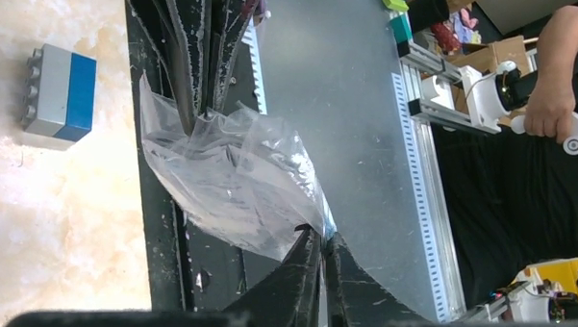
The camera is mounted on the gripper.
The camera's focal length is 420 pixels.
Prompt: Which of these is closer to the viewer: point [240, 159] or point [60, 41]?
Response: It's point [240, 159].

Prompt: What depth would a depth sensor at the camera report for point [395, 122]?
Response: 757 millimeters from the camera.

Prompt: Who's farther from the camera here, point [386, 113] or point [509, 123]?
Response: Point [509, 123] is farther.

